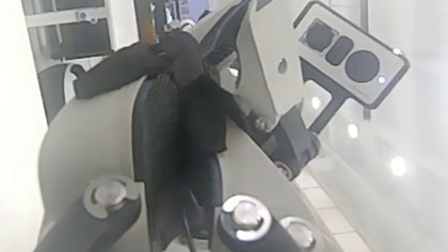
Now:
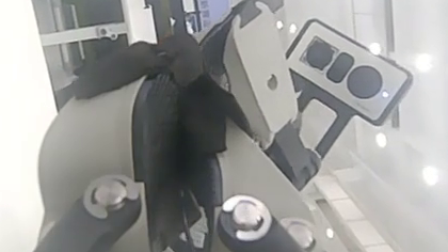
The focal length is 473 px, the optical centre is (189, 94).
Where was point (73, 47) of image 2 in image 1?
[50, 30]
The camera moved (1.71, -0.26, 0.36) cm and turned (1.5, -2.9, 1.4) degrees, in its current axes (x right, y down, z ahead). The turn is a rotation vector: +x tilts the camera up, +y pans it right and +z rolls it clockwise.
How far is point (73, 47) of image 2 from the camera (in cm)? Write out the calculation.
Same point in image 1: (50, 30)
Lens distortion: small
Corrected for the turn = (50, 30) rotated by (-1.5, 2.9, -1.4) degrees = (75, 46)
Parallax in x = 75 - 73 = 2 px, too small to triangulate
Depth ~ 267.7 cm
